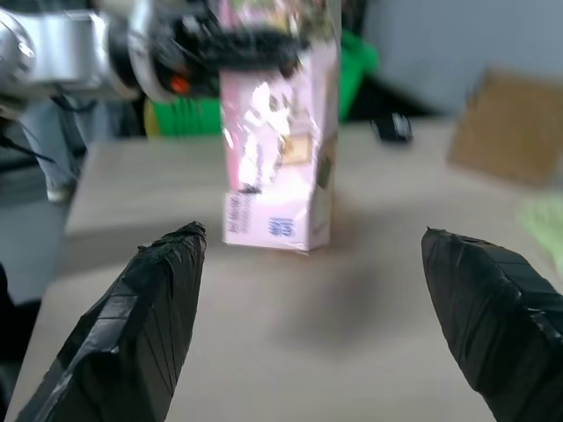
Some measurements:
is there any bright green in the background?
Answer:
yes, there's something bright green behind the package.
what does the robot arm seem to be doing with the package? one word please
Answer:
grasping
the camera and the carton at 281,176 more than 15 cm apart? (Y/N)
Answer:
Y.
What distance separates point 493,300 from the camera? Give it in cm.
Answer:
6.8 cm.
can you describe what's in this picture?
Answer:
a pale tabletop is seen between two gripper fingers wrapped in black plastic. past them, a robot arm on the left reaches over to a pink and white package with a shiny wrapper. the background is blurry, with something bright green, a brown cardboard-looking piece and part of a person's legs and shoe.
